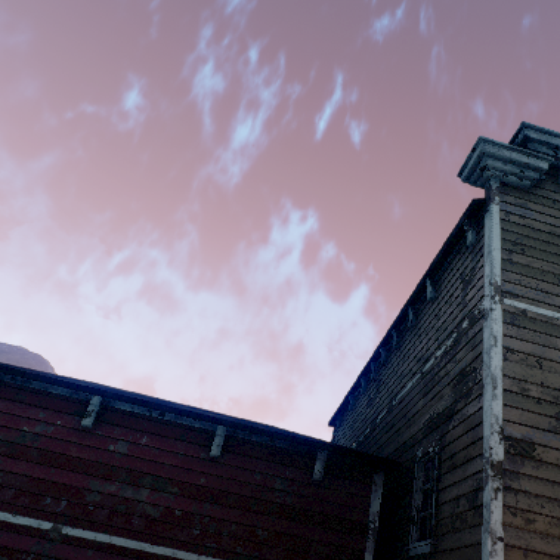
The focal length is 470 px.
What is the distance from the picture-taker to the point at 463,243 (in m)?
8.70

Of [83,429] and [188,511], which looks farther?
[83,429]

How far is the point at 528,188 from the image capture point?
825 centimetres

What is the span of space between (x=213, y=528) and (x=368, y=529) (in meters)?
2.53

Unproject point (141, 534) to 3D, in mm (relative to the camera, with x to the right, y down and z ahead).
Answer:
(-2095, 3893, 6984)

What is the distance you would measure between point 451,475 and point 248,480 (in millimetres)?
3293

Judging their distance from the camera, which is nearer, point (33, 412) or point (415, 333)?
point (33, 412)

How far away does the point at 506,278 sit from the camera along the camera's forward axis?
22.9ft

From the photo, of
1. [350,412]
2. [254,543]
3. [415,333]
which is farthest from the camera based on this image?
[350,412]

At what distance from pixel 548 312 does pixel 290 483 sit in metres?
4.93

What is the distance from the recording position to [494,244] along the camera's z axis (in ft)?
24.0

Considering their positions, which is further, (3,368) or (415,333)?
(415,333)

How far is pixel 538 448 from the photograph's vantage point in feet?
17.8

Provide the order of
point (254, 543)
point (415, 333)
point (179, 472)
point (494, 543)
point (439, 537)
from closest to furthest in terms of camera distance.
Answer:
point (494, 543)
point (439, 537)
point (254, 543)
point (179, 472)
point (415, 333)

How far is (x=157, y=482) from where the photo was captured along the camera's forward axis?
24.4ft

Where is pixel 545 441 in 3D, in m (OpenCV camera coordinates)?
(3.38, 2.04, 5.48)

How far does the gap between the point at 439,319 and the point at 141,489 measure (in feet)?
19.8

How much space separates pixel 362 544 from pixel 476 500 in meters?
2.69

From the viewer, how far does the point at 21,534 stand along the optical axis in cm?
685

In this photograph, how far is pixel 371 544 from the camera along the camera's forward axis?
23.4 feet

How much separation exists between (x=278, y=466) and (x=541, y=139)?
7.51 meters

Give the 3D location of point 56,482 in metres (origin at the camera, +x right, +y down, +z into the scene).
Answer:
(-3.41, 3.16, 7.31)

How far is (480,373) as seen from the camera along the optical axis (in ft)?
20.5
